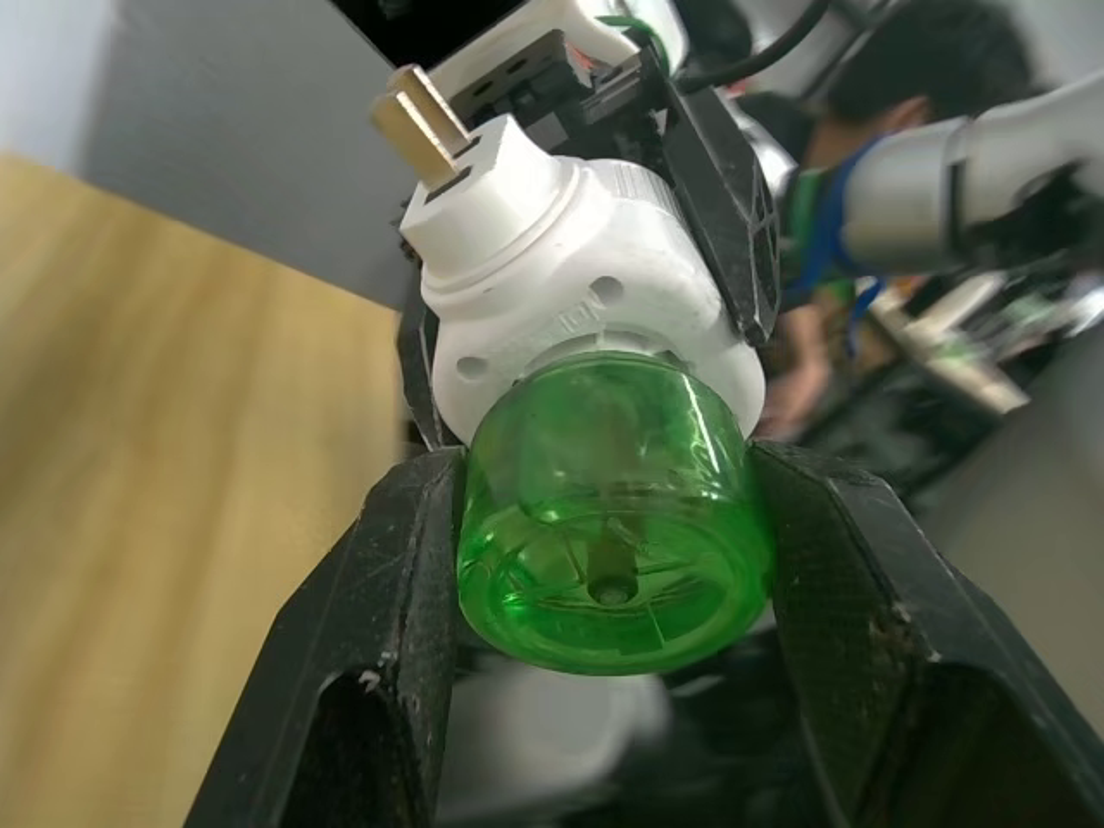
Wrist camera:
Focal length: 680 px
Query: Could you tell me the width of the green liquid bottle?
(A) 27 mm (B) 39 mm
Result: B
